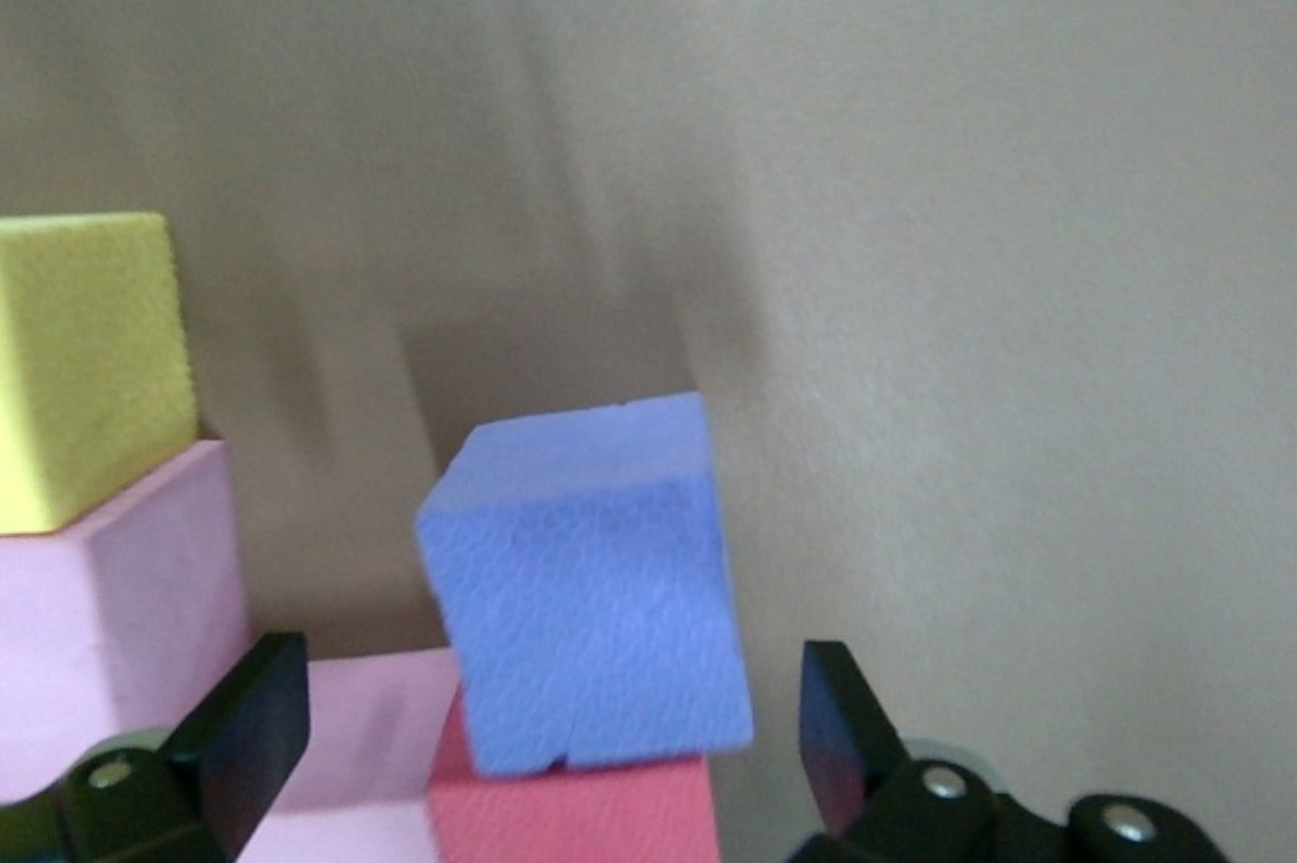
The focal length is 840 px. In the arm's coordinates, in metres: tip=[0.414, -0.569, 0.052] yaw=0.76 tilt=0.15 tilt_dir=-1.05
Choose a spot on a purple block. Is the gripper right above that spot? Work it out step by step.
Purple block: at (586, 586)
Where the gripper would land: (557, 682)
Error right in the image ~ 0.007 m
Error up in the image ~ 0.028 m
Image right, in the arm's axes = (cos(yaw), sin(yaw)) = (cos(0.76), sin(0.76)) = (0.725, 0.689)
Image up, in the arm's axes = (-sin(yaw), cos(yaw)) = (-0.689, 0.725)
Move = error right * image right + error up * image up = 0.007 * (0.725, 0.689) + 0.028 * (-0.689, 0.725) = (-0.014, 0.025) m
Target = tip + move = (0.414, -0.569) + (-0.014, 0.025) = (0.400, -0.544) m
Distance to move = sqrt((-0.014)**2 + 0.025**2) = 0.029 m
Lined up (within 0.02 m)? 0.029 >= 0.02, so no
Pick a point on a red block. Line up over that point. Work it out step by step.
Red block: at (582, 822)
Where the gripper would land: (557, 682)
Error right in the image ~ 0.006 m
Error up in the image ~ -0.022 m
Image right, in the arm's axes = (cos(yaw), sin(yaw)) = (cos(0.76), sin(0.76)) = (0.725, 0.689)
Image up, in the arm's axes = (-sin(yaw), cos(yaw)) = (-0.689, 0.725)
Move = error right * image right + error up * image up = 0.006 * (0.725, 0.689) + (-0.022) * (-0.689, 0.725) = (0.020, -0.012) m
Target = tip + move = (0.414, -0.569) + (0.020, -0.012) = (0.434, -0.581) m
Distance to move = sqrt(0.020**2 + (-0.012)**2) = 0.023 m
Already lined up (within 0.02 m)? 0.023 >= 0.02, so no
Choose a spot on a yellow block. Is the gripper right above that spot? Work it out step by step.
Yellow block: at (37, 369)
Where the gripper would land: (557, 682)
Error right in the image ~ -0.099 m
Error up in the image ~ 0.063 m
Image right, in the arm's axes = (cos(yaw), sin(yaw)) = (cos(0.76), sin(0.76)) = (0.725, 0.689)
Image up, in the arm's axes = (-sin(yaw), cos(yaw)) = (-0.689, 0.725)
Move = error right * image right + error up * image up = -0.099 * (0.725, 0.689) + 0.063 * (-0.689, 0.725) = (-0.115, -0.023) m
Target = tip + move = (0.414, -0.569) + (-0.115, -0.023) = (0.299, -0.592) m
Distance to move = sqrt((-0.115)**2 + (-0.023)**2) = 0.117 m
Lined up (within 0.02 m)? 0.117 >= 0.02, so no
